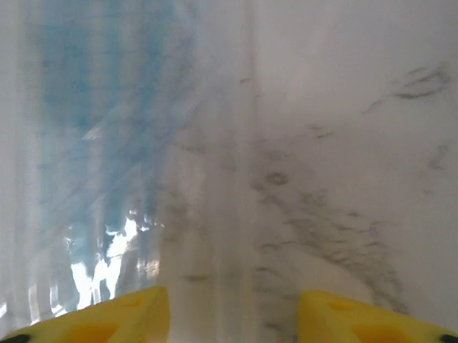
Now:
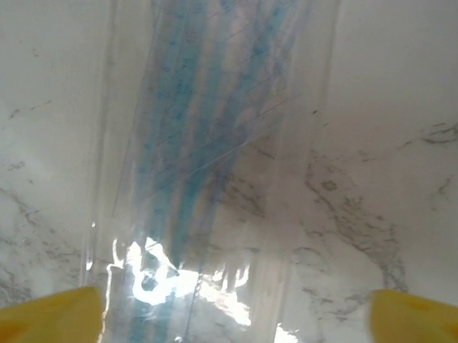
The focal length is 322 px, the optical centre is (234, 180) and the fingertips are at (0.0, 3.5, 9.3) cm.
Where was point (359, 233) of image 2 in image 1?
[328, 239]
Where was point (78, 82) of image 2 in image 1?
out of view
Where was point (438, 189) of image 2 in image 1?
[430, 162]
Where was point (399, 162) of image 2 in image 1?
[367, 132]
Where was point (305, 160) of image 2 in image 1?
[241, 149]
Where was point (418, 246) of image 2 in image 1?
[414, 248]
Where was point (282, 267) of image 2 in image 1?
[235, 297]
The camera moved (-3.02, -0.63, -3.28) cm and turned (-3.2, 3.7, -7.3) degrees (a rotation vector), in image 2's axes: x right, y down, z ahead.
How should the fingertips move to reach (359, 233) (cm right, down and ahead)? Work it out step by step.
In image 1: (328, 239)
Lens distortion: small
Without the rotation = (328, 239) rotated by (3.2, -3.7, 7.3) degrees = (298, 230)
Parallax in x = 298 - 359 = -61 px
Pixels from centre = 298 - 234 = 64 px
Depth = (focal length · move right - pixels from centre · move ahead) / parallax = (322 · (-3.02) - 64 · (-3.28)) / (-61) = (-972.44 - (-209.92)) / (-61) = -762.52 / (-61) = 12.5 cm
Right of the camera = (x - centre x) · depth / focal length = (359 - 234) · 12.5 / 322 = 4.9 cm
Down from the camera = (y - centre y) · depth / focal length = (233 - 180) · 12.5 / 322 = 2.1 cm
Offset = (right, down, depth) - fingertips = (4.9, 2.1, 12.5) - (0.0, 3.5, 9.3) = (4.9, -1.4, 3.2) cm
Between the fingers? no
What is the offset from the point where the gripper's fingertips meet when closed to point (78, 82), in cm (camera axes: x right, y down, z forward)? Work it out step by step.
In image 1: out of view, so can't triangulate
Depth ≈ 13.4 cm
Right of the camera ≈ -6.6 cm
Down from the camera ≈ -4.2 cm
Offset = (right, down, depth) - fingertips = (-6.6, -4.2, 13.4) - (0.0, 3.5, 9.3) = (-6.6, -7.7, 4.1) cm
Between the fingers? no
